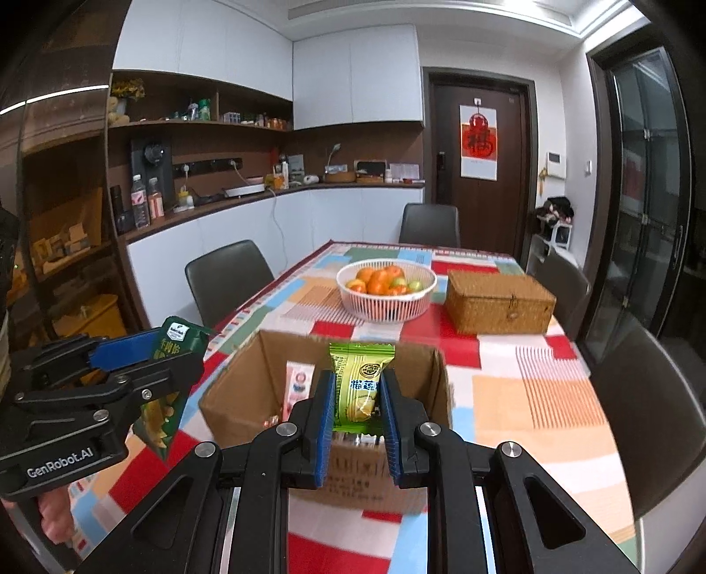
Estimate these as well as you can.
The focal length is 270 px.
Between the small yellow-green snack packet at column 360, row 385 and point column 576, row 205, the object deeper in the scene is point column 576, row 205.
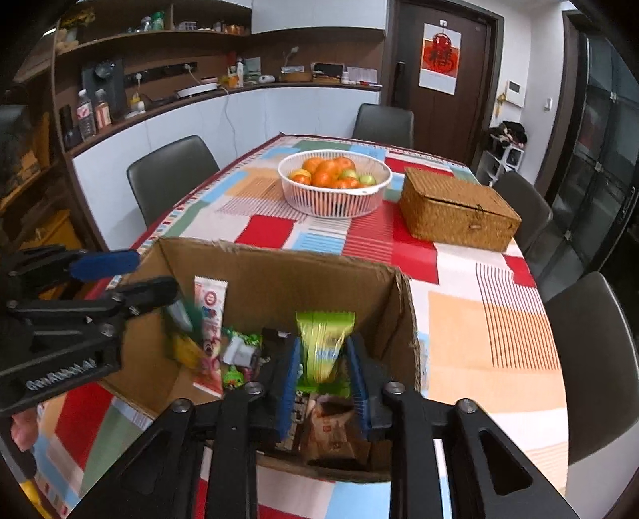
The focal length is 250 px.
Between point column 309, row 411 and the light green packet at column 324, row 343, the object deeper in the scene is point column 309, row 411.
